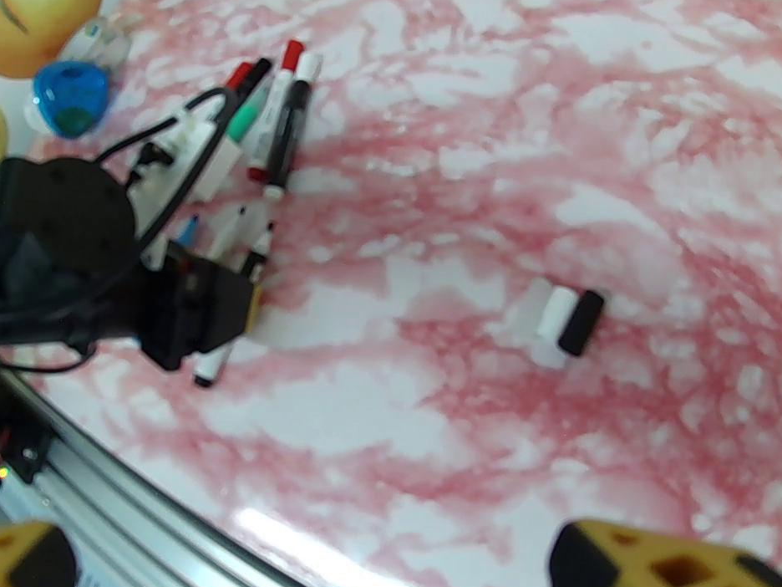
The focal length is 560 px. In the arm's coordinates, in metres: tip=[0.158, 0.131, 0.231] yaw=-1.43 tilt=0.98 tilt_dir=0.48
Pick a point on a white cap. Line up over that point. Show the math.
White cap: pixel (310, 61)
Spot straight below the gripper: (506, 531)
Error right in the picture ~ -0.107 m
Error up in the picture ~ 0.381 m
Picture right, in the arm's axes = (cos(yaw), sin(yaw)) = (cos(-1.43), sin(-1.43)) = (0.140, -0.990)
Picture up, in the arm's axes = (-sin(yaw), cos(yaw)) = (0.990, 0.140)
Move = error right * picture right + error up * picture up = -0.107 * (0.140, -0.990) + 0.381 * (0.990, 0.140) = (0.362, 0.159) m
Target = tip + move = (0.158, 0.131) + (0.362, 0.159) = (0.520, 0.290) m
Length of the move = sqrt(0.362**2 + 0.159**2) = 0.395 m
Lined up already (within 0.02 m)? 0.395 >= 0.02, so no
